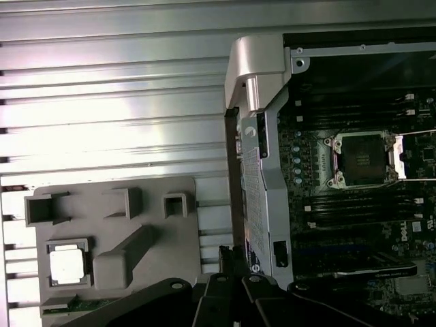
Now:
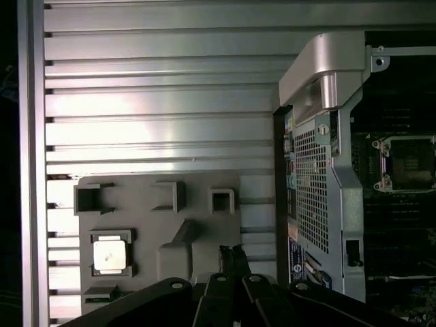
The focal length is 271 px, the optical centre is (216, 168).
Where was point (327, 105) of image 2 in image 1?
[252, 108]
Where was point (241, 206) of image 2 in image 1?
[198, 209]
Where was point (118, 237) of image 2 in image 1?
[75, 246]
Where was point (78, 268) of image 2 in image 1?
[36, 279]
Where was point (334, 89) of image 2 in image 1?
[257, 92]
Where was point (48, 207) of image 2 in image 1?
[4, 219]
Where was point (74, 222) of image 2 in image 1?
[31, 233]
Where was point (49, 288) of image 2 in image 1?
[8, 301]
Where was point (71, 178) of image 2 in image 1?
[27, 188]
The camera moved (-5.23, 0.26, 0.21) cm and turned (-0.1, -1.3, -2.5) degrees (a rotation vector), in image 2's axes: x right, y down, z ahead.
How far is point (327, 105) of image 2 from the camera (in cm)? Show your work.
In image 1: (252, 108)
Lens distortion: small
With the camera's turn undone = (252, 108) rotated by (0.1, 1.3, 2.5) degrees = (261, 109)
Disparity in x = 261 - 327 = -66 px
Pixels from centre = 261 - 216 = 45 px
Depth = (focal length * move right - pixels from centre * move ahead) / disparity = (271 * (-5.23) - 45 * 0.21) / (-66) = (-1417.33 - 9.45) / (-66) = -1426.78 / (-66) = 21.6 cm
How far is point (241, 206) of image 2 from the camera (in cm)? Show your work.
In image 1: (198, 209)
Lens distortion: small
With the camera's turn undone = (198, 209) rotated by (0.1, 1.3, 2.5) degrees = (202, 208)
Disparity in x = 202 - 241 = -39 px
Pixels from centre = 202 - 216 = -14 px
Depth = (focal length * move right - pixels from centre * move ahead) / disparity = (271 * (-5.23) - (-14) * 0.21) / (-39) = (-1417.33 - (-2.94)) / (-39) = -1414.39 / (-39) = 36.3 cm
